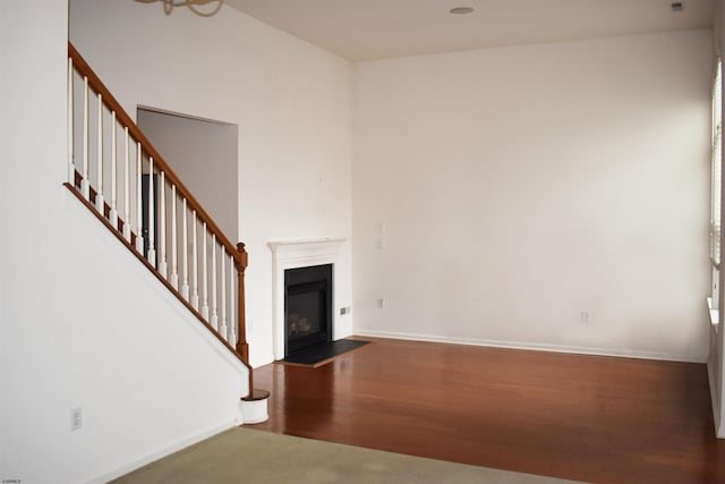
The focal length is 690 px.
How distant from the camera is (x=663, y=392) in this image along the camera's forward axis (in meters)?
5.88

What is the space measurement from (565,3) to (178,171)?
4.04m

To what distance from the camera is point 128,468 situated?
4.02 metres

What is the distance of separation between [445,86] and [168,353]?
5.10 m

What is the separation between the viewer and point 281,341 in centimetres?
725

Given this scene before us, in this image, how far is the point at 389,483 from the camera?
151 inches

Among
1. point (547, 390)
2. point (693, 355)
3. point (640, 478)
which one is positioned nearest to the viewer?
point (640, 478)

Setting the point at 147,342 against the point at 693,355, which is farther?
the point at 693,355

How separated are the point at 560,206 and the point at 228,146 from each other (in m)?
3.67

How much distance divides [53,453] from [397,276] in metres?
5.42

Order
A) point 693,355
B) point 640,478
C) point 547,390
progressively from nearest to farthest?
point 640,478, point 547,390, point 693,355

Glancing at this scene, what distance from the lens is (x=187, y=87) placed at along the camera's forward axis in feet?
19.7

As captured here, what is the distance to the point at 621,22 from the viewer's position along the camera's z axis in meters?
6.85

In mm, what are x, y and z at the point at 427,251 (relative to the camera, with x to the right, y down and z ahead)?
(785, 109, 8359)

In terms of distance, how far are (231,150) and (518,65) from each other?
11.2 feet

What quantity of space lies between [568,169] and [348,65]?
2971mm

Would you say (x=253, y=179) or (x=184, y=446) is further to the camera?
(x=253, y=179)

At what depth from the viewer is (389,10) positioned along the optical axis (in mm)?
6512

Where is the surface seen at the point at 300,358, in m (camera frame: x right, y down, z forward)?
(-0.64, 1.22, 7.23)

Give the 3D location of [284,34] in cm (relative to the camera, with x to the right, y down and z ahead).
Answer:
(-81, -217, 728)

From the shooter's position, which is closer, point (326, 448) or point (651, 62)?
point (326, 448)

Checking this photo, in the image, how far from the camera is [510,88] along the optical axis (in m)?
7.88

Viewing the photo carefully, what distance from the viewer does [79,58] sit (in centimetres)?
371
